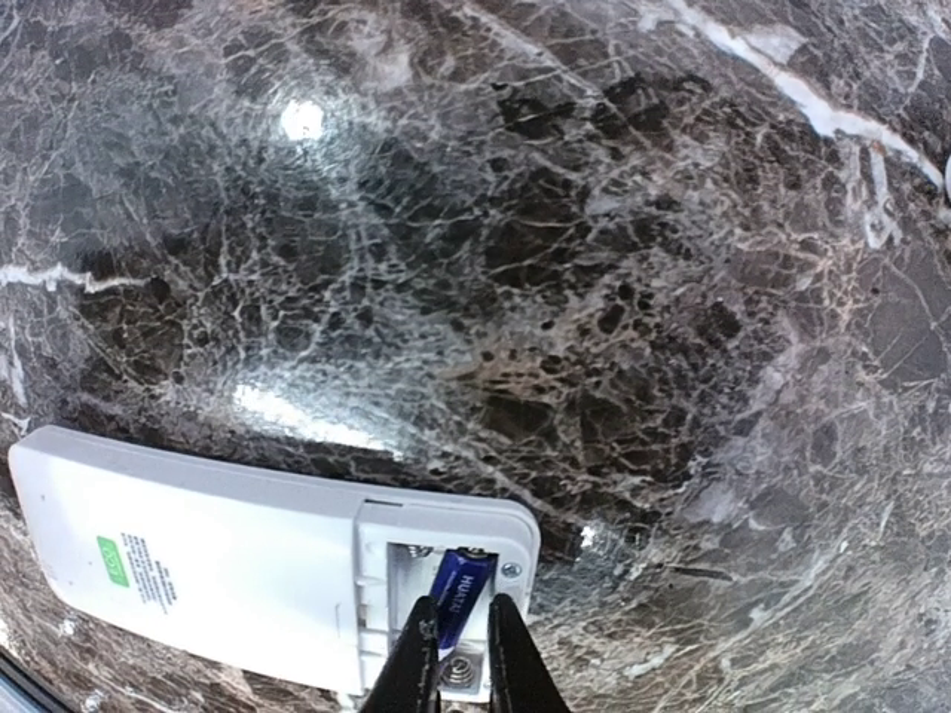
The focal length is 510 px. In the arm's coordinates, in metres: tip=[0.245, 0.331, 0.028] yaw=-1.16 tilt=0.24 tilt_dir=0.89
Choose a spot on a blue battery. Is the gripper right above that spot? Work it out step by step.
Blue battery: pixel (464, 593)
Spot straight below the gripper: (463, 616)
Error right in the image ≈ 0.001 m
Error up in the image ≈ 0.006 m
Image right, in the arm's axes = (cos(yaw), sin(yaw)) = (cos(-1.16), sin(-1.16)) = (0.399, -0.917)
Image up, in the arm's axes = (-sin(yaw), cos(yaw)) = (0.917, 0.399)
Move = error right × image right + error up × image up = 0.001 × (0.399, -0.917) + 0.006 × (0.917, 0.399) = (0.006, 0.001) m
Target = tip + move = (0.245, 0.331) + (0.006, 0.001) = (0.251, 0.332) m
Length of the move = √(0.006² + 0.001²) = 0.006 m
Lined up (within 0.02 m)? 0.006 < 0.02, so yes
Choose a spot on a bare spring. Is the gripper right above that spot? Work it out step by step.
Bare spring: pixel (464, 673)
Spot straight below the gripper: (463, 616)
Error right in the image ≈ 0.000 m
Error up in the image ≈ -0.022 m
Image right, in the arm's axes = (cos(yaw), sin(yaw)) = (cos(-1.16), sin(-1.16)) = (0.399, -0.917)
Image up, in the arm's axes = (-sin(yaw), cos(yaw)) = (0.917, 0.399)
Move = error right × image right + error up × image up = 0.000 × (0.399, -0.917) + (-0.022) × (0.917, 0.399) = (-0.020, -0.009) m
Target = tip + move = (0.245, 0.331) + (-0.020, -0.009) = (0.225, 0.322) m
Length of the move = √((-0.020)² + (-0.009)²) = 0.022 m
Lined up (within 0.02 m)? 0.022 ≥ 0.02, so no
